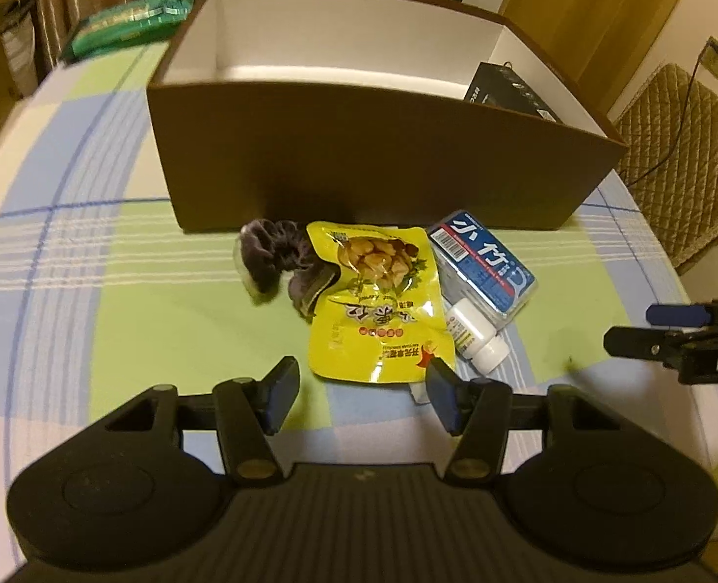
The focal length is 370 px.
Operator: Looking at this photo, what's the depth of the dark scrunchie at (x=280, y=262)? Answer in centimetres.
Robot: 22.6
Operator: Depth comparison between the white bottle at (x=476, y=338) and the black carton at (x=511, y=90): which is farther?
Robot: black carton
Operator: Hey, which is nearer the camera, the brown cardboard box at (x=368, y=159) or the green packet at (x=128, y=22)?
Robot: brown cardboard box
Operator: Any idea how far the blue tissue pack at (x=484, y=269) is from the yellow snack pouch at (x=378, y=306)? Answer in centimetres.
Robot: 8.3
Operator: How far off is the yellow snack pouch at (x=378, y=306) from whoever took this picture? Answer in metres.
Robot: 0.209
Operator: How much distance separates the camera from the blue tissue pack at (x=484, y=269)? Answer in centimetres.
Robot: 23.9
